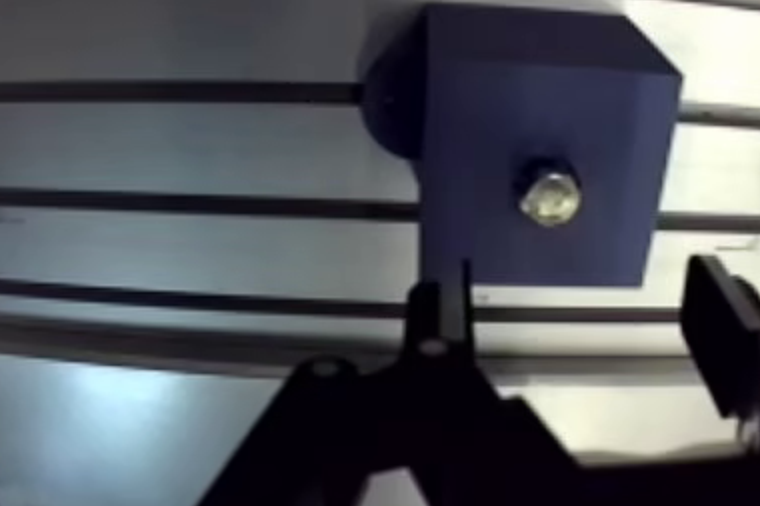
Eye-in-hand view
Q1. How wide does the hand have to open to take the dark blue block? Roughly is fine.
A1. 7 cm.

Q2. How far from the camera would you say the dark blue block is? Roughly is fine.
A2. 21 cm.

